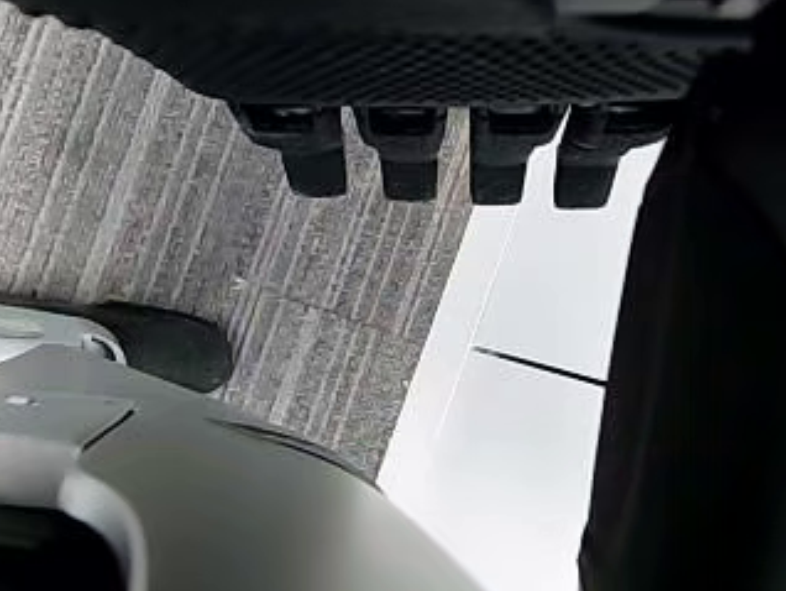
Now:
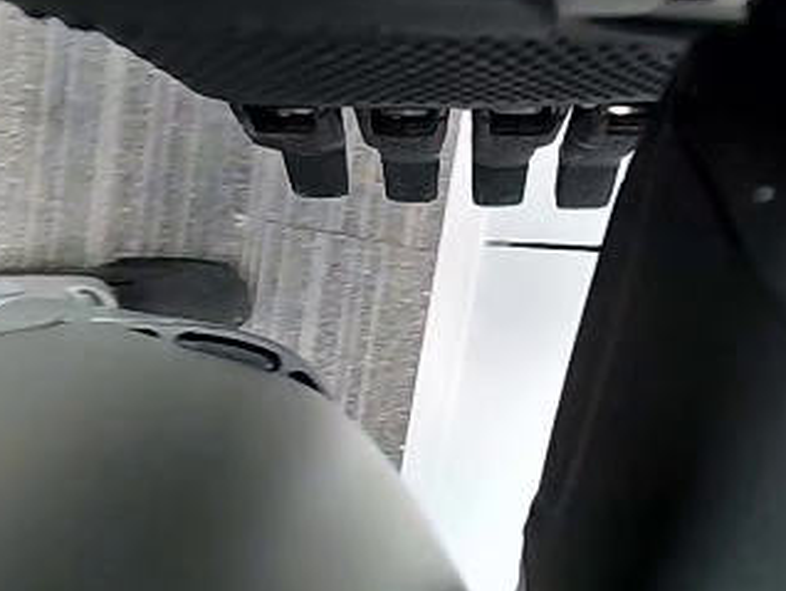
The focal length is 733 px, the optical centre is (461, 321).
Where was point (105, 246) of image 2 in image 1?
[99, 286]
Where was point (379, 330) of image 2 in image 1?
[353, 411]
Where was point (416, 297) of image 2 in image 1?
[395, 386]
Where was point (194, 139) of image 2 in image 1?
[208, 199]
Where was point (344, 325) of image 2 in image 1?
[320, 401]
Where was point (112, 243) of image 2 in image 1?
[106, 285]
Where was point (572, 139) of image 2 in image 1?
on the gripper
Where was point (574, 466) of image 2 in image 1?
on the gripper
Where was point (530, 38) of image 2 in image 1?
on the gripper
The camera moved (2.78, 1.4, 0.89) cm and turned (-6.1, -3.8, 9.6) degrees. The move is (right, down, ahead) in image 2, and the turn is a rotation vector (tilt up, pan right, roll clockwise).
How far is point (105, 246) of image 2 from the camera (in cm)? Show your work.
Match in image 1: (99, 286)
Lens distortion: small
Corrected for the turn = (99, 286) rotated by (6.1, 3.8, -9.6) degrees = (148, 265)
Shift in x = 148 - 105 = 43 px
Pixels from centre = 148 - 461 = -313 px
Depth = (focal length * move right - pixels from centre * move ahead) / shift = (733 * 2.78 - (-313) * 0.89) / 43 = (2037.74 - (-278.57)) / 43 = 2316.31 / 43 = 53.9 cm
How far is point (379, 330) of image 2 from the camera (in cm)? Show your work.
Match in image 1: (353, 411)
Lens distortion: small
Corrected for the turn = (353, 411) rotated by (6.1, 3.8, -9.6) degrees = (413, 345)
Shift in x = 413 - 379 = 34 px
Pixels from centre = 413 - 461 = -48 px
Depth = (focal length * move right - pixels from centre * move ahead) / shift = (733 * 2.78 - (-48) * 0.89) / 34 = (2037.74 - (-42.72)) / 34 = 2080.46 / 34 = 61.2 cm
